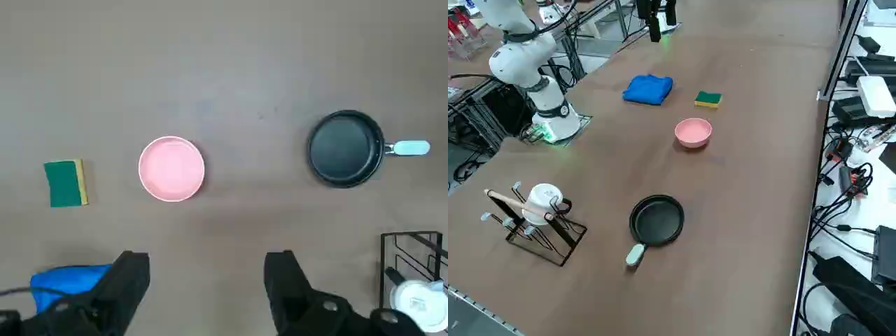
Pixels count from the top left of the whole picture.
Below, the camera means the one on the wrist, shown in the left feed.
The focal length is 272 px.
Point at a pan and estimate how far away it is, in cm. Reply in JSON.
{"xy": [346, 148], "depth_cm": 58.9}
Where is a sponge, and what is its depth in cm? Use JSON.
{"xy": [66, 183], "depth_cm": 58.5}
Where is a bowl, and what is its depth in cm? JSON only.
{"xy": [171, 168], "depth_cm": 58.6}
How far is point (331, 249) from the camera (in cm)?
62.5
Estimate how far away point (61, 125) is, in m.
0.591
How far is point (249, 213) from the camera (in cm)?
61.5
